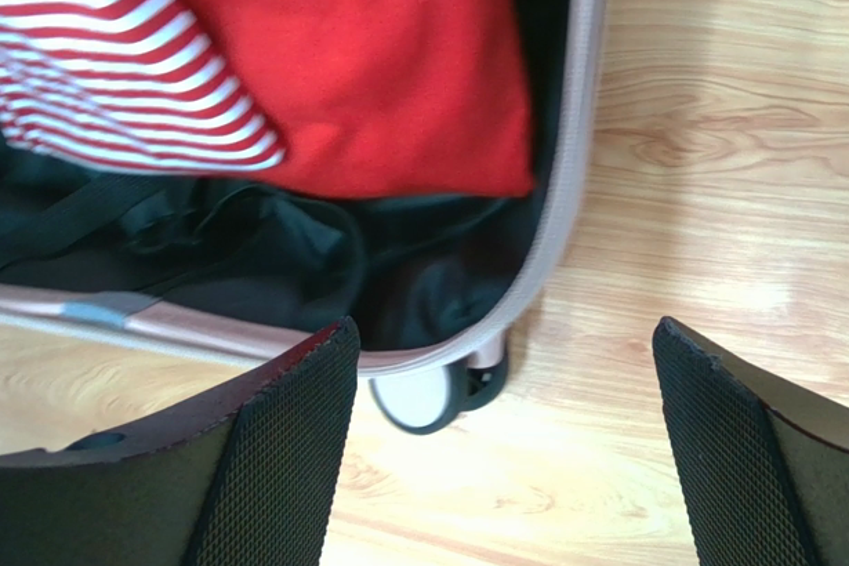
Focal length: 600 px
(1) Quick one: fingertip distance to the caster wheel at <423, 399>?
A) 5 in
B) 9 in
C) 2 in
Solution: A)
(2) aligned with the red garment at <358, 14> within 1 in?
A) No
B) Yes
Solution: A)
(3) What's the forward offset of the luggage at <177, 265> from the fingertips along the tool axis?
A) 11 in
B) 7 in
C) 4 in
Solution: C)
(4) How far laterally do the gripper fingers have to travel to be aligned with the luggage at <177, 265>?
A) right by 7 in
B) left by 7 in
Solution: B)
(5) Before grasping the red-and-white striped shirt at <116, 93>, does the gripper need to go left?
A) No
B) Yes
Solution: B)
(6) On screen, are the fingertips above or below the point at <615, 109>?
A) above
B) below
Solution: B)
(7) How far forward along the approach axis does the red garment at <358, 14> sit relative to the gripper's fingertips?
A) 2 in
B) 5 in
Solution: B)
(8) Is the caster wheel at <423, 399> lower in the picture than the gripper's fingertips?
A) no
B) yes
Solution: B)
